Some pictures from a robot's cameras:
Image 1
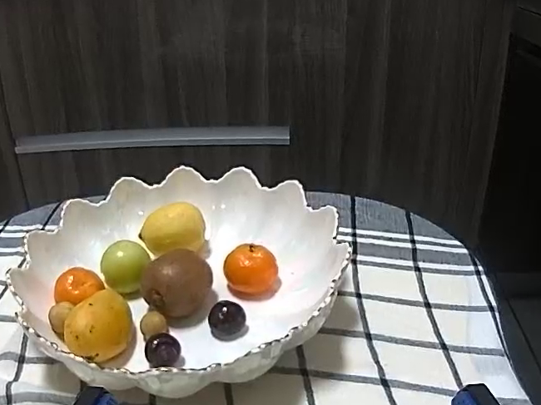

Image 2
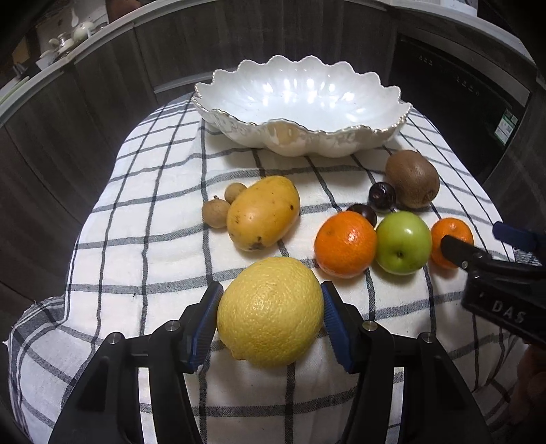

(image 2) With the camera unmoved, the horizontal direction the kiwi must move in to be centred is left.
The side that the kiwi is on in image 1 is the left.
